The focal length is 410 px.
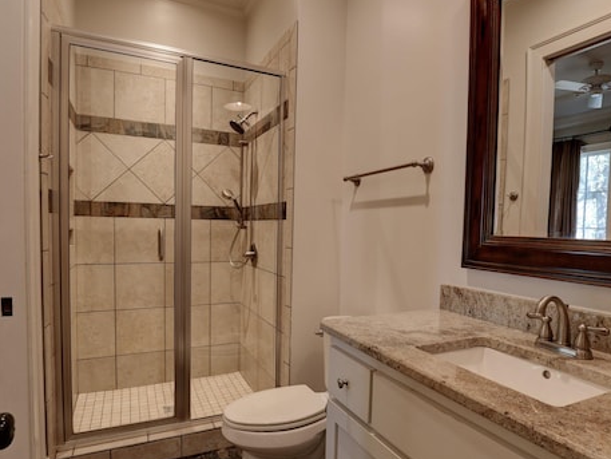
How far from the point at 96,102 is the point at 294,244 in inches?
53.4

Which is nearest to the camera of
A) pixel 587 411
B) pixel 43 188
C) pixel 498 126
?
pixel 587 411

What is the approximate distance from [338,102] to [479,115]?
3.46 feet

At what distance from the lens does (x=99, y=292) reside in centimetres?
248

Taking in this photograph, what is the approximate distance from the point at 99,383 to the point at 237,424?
50.0 inches

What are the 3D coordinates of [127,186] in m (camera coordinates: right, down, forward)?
(-1.03, -0.25, 2.45)

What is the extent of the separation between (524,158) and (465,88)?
376mm

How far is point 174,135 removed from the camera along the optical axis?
2.32 metres

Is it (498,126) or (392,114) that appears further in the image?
(392,114)

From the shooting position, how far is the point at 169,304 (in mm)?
2402

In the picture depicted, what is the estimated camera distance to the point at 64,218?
6.81 feet

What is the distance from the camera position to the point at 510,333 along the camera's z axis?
1.20 m

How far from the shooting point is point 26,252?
4.83ft

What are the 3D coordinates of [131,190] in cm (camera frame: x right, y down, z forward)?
(-101, -22, 245)

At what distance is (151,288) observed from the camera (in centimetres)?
250

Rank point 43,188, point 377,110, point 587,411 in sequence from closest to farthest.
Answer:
point 587,411
point 43,188
point 377,110

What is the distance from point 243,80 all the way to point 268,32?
44 cm

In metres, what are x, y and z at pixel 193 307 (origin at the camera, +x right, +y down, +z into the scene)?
(-0.66, 0.46, 2.42)

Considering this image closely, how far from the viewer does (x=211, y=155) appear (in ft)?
8.41

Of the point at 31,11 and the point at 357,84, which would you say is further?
the point at 357,84

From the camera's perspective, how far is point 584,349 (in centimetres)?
97

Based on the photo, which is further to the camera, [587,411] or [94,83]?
[94,83]

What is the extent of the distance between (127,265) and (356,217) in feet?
4.65
